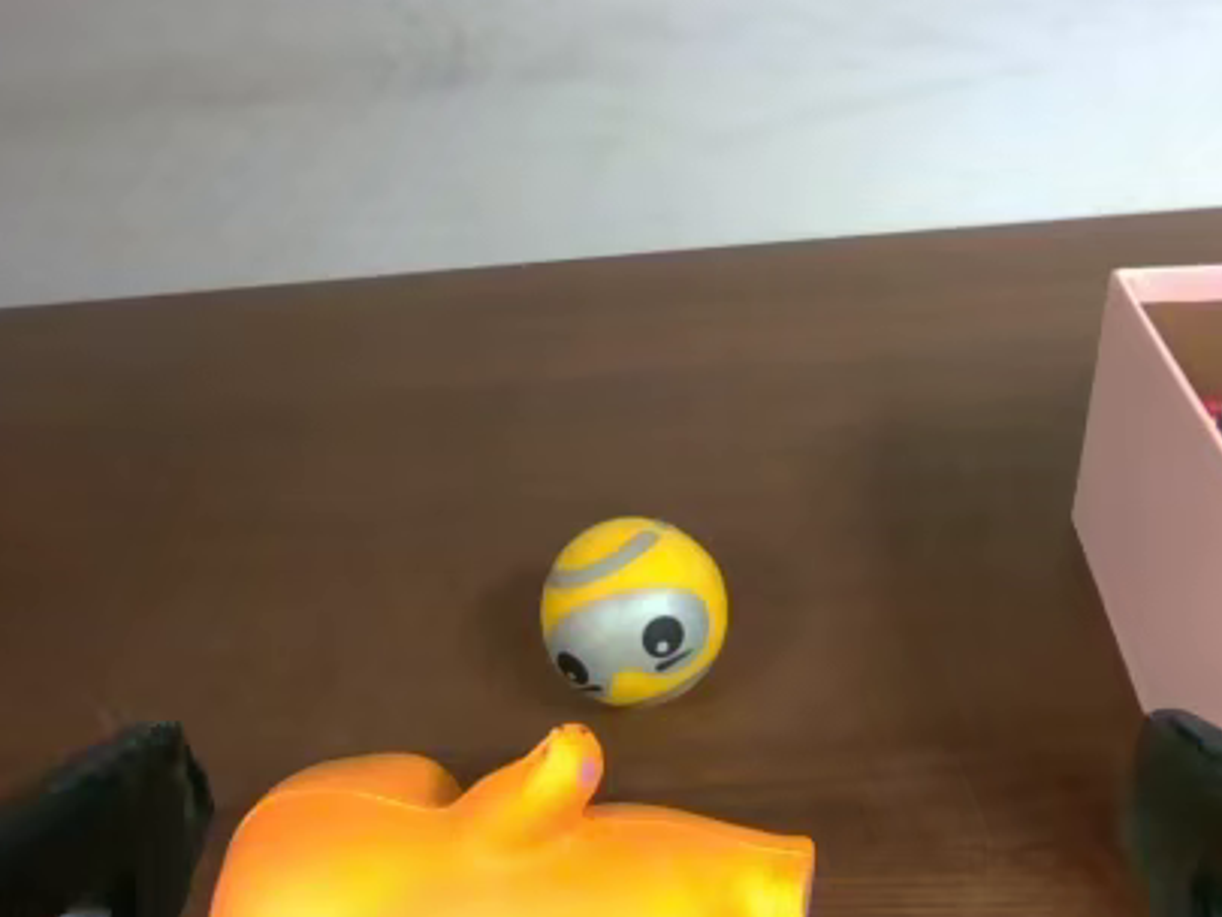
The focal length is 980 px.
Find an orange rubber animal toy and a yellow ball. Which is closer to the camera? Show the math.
Orange rubber animal toy: at (505, 858), depth: about 20.3 cm
Yellow ball: at (635, 610), depth: about 29.3 cm
Compare the depths: 20.3 < 29.3
Answer: orange rubber animal toy
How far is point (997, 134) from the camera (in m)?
0.56
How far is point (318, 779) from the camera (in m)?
0.23
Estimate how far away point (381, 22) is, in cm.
54.6
